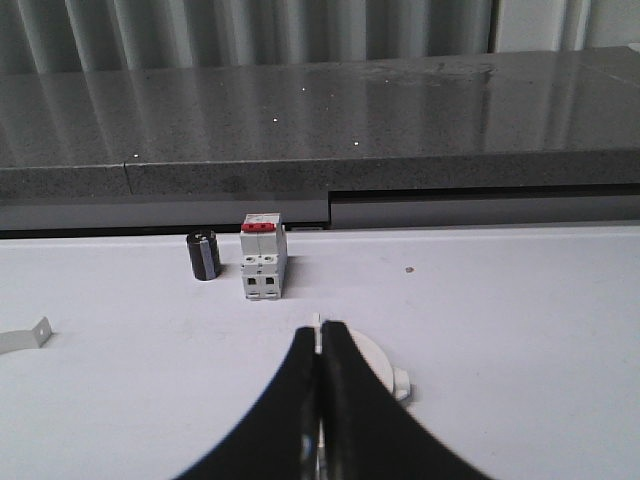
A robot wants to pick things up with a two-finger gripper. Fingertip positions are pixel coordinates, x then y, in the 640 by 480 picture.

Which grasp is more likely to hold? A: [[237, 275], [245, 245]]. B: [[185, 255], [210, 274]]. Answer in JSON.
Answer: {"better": "B", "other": "misses"}

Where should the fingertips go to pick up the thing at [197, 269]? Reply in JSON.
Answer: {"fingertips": [[180, 266], [229, 256]]}

